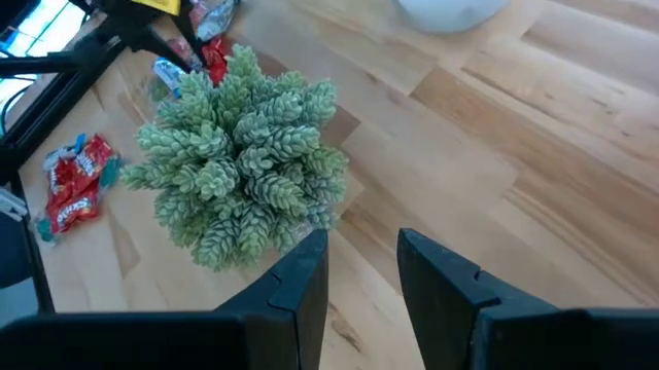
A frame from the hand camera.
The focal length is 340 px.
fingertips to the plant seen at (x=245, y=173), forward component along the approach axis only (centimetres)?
Depth-wise, along the approach, the plant seen at (x=245, y=173) lies in front of the fingers by 9.3 cm.

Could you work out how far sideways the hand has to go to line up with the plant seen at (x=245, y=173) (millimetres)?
The lateral move that lines the hand up with the plant seen at (x=245, y=173) is 64 mm to the left.

